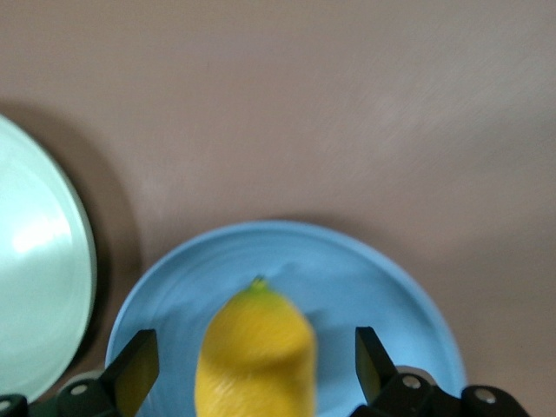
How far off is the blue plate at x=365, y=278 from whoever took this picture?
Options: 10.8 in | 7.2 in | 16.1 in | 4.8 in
7.2 in
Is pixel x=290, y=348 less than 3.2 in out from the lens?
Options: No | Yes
No
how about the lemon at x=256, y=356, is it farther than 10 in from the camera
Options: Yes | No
No
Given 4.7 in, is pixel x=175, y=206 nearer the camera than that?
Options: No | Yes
No
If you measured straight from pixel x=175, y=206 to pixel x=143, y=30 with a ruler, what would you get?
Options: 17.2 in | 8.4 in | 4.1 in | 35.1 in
4.1 in
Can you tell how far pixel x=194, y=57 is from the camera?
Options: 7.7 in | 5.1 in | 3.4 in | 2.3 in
7.7 in
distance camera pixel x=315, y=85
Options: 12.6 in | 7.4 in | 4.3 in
7.4 in
